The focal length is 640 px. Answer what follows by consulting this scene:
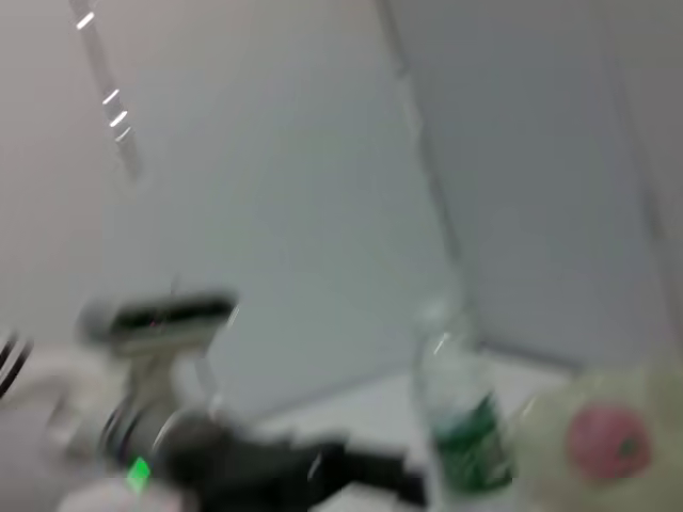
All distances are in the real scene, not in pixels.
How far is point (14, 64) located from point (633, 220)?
0.709 m

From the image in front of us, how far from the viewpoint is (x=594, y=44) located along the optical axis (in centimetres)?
58.6

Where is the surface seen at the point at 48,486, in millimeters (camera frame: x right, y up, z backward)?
(-372, -285, -809)

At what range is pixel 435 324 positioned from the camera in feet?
1.570

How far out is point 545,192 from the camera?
72.2 centimetres

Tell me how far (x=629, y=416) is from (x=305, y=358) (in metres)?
0.491

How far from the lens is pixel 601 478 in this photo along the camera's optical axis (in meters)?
0.500

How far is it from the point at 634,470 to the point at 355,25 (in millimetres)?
677

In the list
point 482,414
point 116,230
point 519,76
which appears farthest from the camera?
point 116,230

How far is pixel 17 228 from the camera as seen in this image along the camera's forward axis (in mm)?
782

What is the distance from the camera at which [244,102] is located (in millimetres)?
865

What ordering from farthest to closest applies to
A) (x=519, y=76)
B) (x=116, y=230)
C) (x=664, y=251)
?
(x=116, y=230) → (x=519, y=76) → (x=664, y=251)

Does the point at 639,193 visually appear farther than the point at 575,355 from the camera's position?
No

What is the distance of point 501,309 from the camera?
905 mm

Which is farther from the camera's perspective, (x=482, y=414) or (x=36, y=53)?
(x=36, y=53)

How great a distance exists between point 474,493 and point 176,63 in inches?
24.93

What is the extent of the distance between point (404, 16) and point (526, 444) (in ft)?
1.986

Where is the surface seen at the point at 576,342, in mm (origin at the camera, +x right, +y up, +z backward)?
(268, -101, -766)

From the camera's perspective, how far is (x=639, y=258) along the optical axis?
62.3cm

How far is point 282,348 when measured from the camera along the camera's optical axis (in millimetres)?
901

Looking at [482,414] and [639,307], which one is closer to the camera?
[482,414]

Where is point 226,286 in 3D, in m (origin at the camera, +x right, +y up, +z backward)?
(-0.164, -0.039, -0.870)

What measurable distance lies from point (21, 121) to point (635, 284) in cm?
71.0
